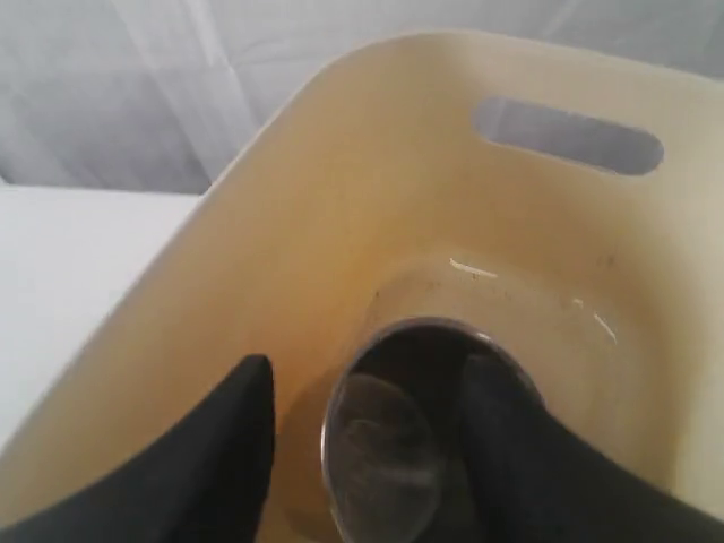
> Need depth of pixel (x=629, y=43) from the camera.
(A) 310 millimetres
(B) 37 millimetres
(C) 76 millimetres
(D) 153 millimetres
(A)
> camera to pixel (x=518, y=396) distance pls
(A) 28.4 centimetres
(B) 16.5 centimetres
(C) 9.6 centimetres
(C)
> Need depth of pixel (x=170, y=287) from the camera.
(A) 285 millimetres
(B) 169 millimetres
(B)
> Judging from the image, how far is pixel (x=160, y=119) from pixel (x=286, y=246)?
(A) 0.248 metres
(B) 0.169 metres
(A)
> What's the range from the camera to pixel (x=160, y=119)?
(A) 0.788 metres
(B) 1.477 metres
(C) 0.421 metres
(C)
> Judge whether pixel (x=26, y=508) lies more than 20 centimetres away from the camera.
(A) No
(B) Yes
(A)
